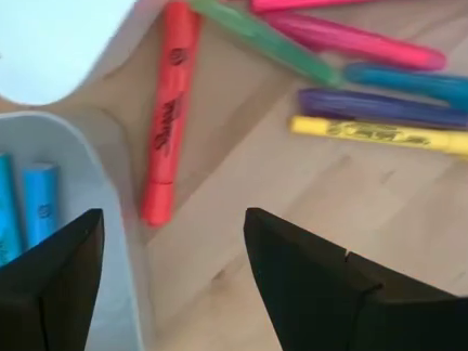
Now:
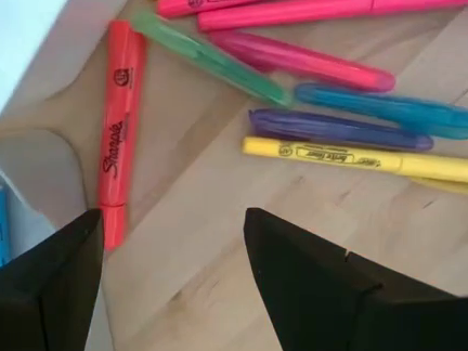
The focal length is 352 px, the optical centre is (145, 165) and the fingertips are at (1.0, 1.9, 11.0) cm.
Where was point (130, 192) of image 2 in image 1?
[178, 170]
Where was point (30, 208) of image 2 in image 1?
[103, 175]
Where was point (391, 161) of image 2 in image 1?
[440, 140]
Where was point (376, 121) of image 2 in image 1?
[425, 100]
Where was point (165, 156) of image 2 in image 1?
[214, 135]
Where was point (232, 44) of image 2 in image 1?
[285, 25]
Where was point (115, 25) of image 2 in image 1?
[172, 6]
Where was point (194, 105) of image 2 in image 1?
[245, 84]
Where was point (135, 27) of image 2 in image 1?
[194, 7]
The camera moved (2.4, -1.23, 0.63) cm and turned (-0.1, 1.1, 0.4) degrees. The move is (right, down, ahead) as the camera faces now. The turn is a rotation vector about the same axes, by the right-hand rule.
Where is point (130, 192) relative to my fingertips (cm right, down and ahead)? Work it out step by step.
Same point in image 1: (178, 170)
Lens distortion: small
With the camera's turn undone = (178, 170) rotated by (0.1, -1.1, -0.4) degrees = (171, 169)
Parallax in x = 171 - 130 = 41 px
Pixels from centre = 171 - 145 = 26 px
Depth = (focal length × move right - pixels from centre × move ahead) / parallax = (352 × 2.4 - 26 × 0.63) / 41 = (844.8 - 16.38) / 41 = 828.42 / 41 = 20.2 cm
Right of the camera = (x - centre x) × depth / focal length = (130 - 145) × 20.2 / 352 = -0.9 cm
Down from the camera = (y - centre y) × depth / focal length = (192 - 165) × 20.2 / 352 = 1.5 cm
From the fingertips = (right, down, depth) - fingertips = (-0.9, 1.5, 20.2) - (1.0, 1.9, 11.0) = (-1.9, -0.4, 9.2) cm
Between the fingers? no
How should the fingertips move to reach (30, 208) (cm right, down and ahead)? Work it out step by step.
Same point in image 1: (103, 175)
Lens distortion: small
With the camera's turn undone = (103, 175) rotated by (0.1, -1.1, -0.4) degrees = (96, 175)
Parallax in x = 96 - 30 = 66 px
Pixels from centre = 96 - 145 = -49 px
Depth = (focal length × move right - pixels from centre × move ahead) / parallax = (352 × 2.4 - (-49) × 0.63) / 66 = (844.8 - (-30.87)) / 66 = 875.67 / 66 = 13.3 cm
Right of the camera = (x - centre x) × depth / focal length = (30 - 145) × 13.3 / 352 = -4.3 cm
Down from the camera = (y - centre y) × depth / focal length = (208 - 165) × 13.3 / 352 = 1.6 cm
From the fingertips = (right, down, depth) - fingertips = (-4.3, 1.6, 13.3) - (1.0, 1.9, 11.0) = (-5.3, -0.3, 2.3) cm
Between the fingers? no
